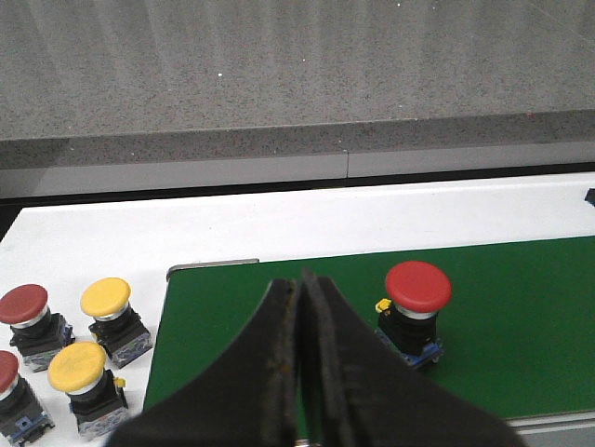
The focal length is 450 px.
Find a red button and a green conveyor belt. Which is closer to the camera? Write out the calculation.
Red button: at (418, 286), depth ≈ 28.2 cm
Green conveyor belt: at (517, 321), depth ≈ 34.1 cm
Depths: 28.2 < 34.1
Closer: red button
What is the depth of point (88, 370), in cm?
31.5
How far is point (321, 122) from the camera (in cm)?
52.8
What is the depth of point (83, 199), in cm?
59.0
